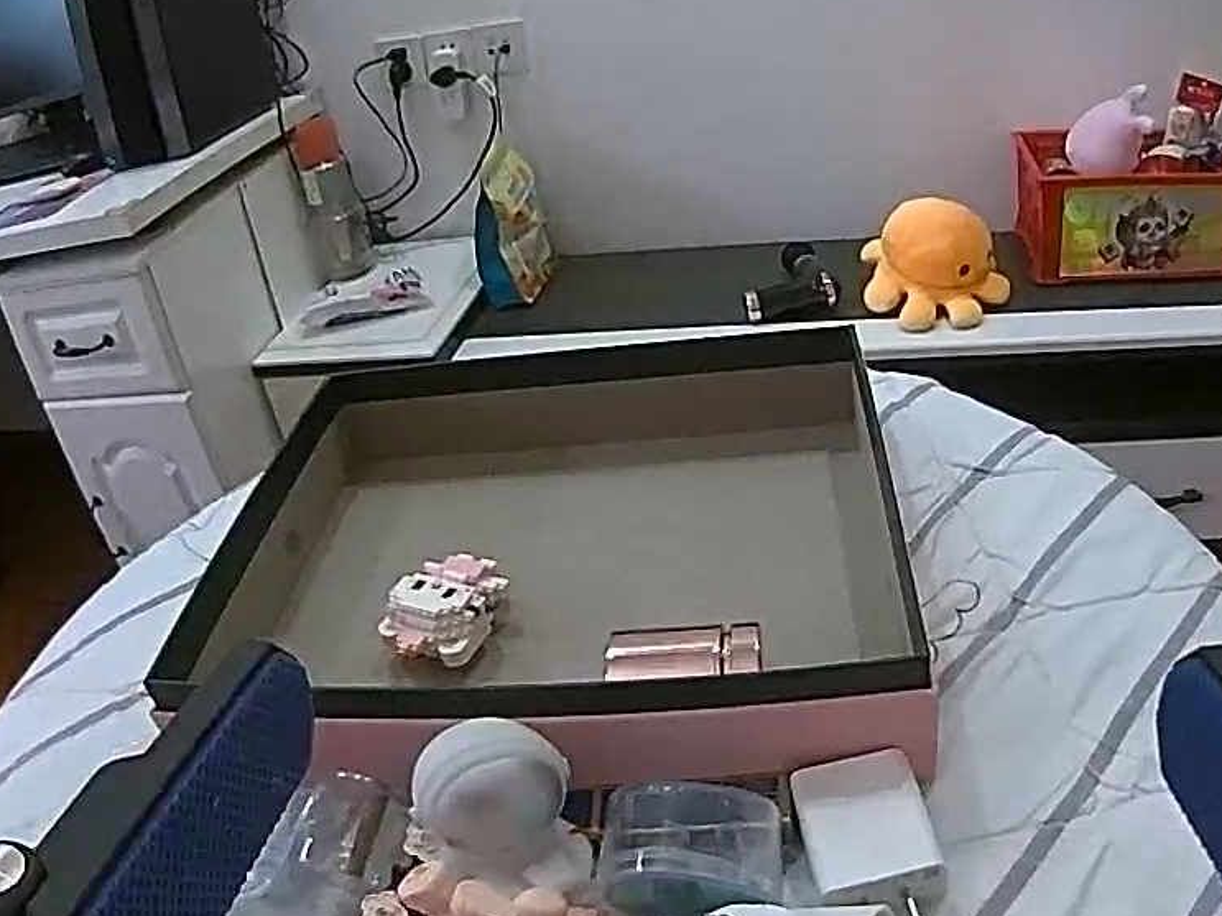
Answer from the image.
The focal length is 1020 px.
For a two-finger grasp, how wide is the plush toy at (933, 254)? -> 16 cm.
